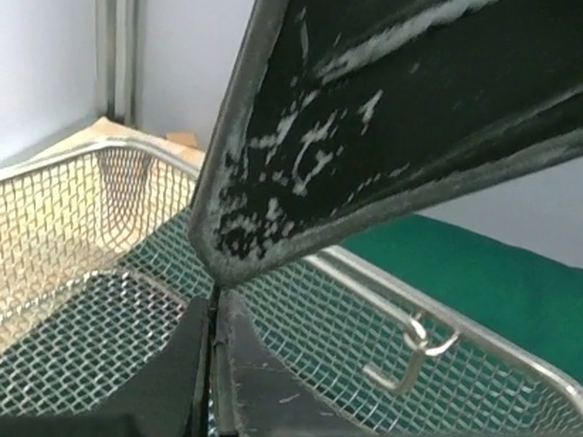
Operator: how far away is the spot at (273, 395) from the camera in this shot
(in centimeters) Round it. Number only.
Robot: 9
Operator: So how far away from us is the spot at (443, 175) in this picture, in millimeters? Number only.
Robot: 83
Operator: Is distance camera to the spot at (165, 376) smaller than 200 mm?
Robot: yes
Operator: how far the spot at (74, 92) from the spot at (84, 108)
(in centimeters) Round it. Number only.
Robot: 2
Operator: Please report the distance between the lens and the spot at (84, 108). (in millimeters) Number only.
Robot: 515
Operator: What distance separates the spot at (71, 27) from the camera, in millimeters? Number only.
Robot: 471
